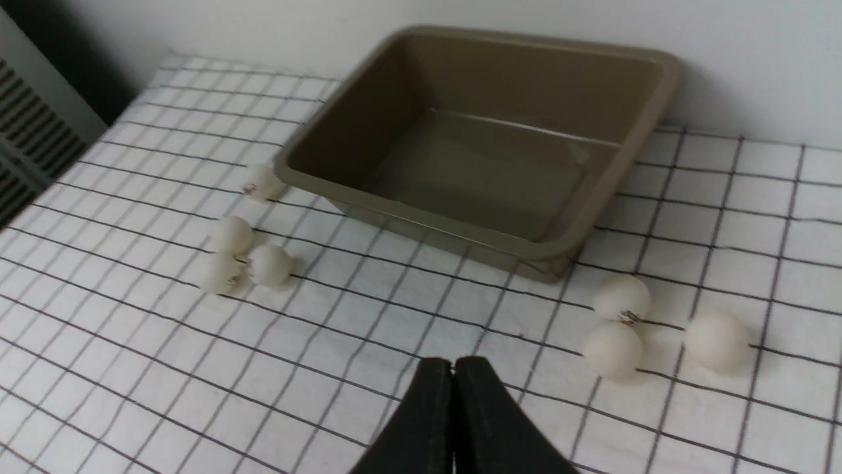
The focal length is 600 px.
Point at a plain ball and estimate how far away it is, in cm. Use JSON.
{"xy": [612, 353], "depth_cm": 40.5}
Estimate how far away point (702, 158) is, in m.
0.52
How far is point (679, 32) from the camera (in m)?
0.48
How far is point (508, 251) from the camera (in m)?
0.41
